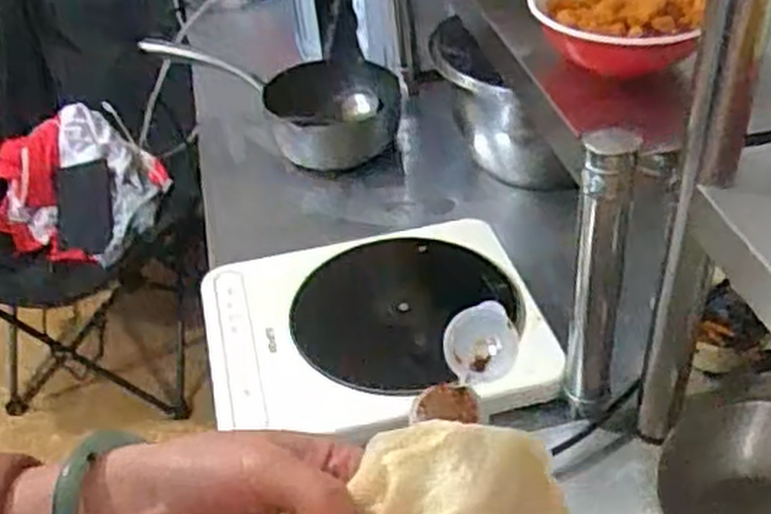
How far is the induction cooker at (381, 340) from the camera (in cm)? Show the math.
Opposite edges: (209, 372), (553, 331)
Physical span ~ 33.5 cm
Apparent span = sqrt((553 - 209)**2 + (372 - 331)**2) = 346 px
Focal length ~ 830 px
Depth = focal length * physical span / apparent span = 830 * 33.5 / 346 = 80.4 cm
